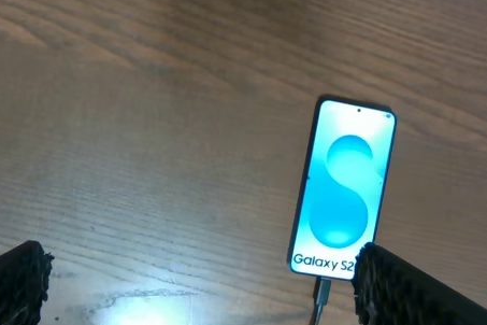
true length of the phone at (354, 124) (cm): 16.0
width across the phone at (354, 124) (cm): 7.4
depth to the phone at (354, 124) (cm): 30.9
